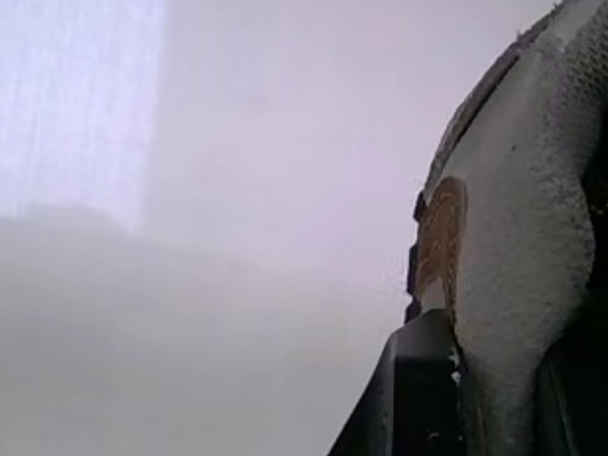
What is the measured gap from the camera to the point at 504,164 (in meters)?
0.081

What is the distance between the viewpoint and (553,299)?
7.3 centimetres

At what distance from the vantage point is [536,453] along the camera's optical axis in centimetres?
7.2

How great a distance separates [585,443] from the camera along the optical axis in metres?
0.064

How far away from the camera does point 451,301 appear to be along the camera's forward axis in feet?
0.274

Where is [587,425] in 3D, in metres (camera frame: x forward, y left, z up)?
(0.066, -0.025, -0.018)

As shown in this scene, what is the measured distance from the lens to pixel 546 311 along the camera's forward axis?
7.3 cm

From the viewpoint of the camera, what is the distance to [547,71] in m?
0.084

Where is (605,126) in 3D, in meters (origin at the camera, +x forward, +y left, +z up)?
(0.082, -0.033, 0.011)

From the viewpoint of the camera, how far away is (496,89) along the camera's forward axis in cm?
9.5

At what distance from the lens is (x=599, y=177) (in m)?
0.082

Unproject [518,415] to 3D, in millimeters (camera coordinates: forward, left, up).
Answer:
(73, -21, -18)
